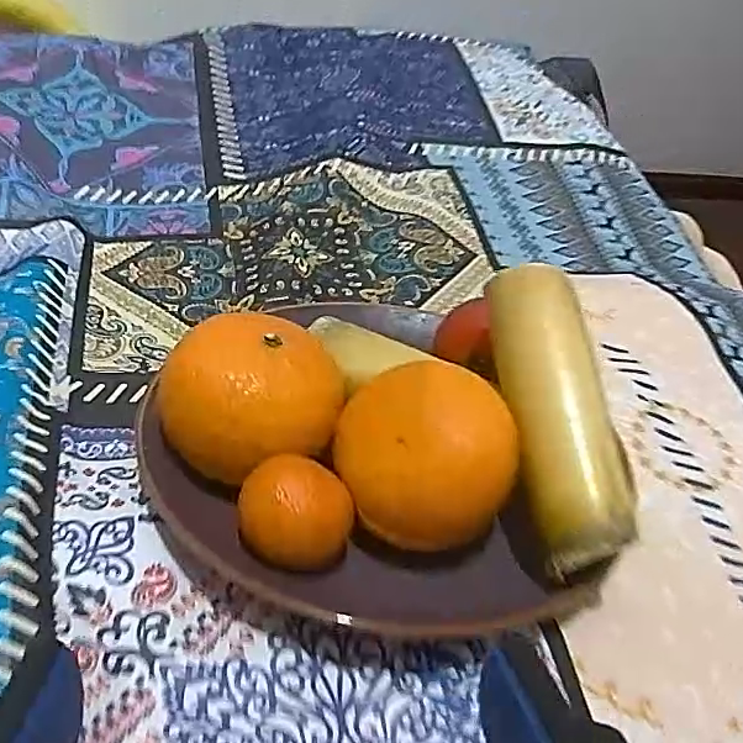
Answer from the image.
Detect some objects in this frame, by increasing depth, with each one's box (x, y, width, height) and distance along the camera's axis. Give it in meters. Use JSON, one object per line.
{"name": "yellow cylindrical package", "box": [486, 263, 151, 316], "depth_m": 0.230}
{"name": "large orange fruit", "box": [238, 454, 116, 117], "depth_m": 0.234}
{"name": "large orange fruit", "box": [333, 360, 187, 193], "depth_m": 0.235}
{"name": "brown plate", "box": [137, 302, 459, 337], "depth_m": 0.249}
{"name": "large orange fruit", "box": [157, 312, 187, 174], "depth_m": 0.251}
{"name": "red fruit", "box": [432, 297, 60, 77], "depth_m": 0.305}

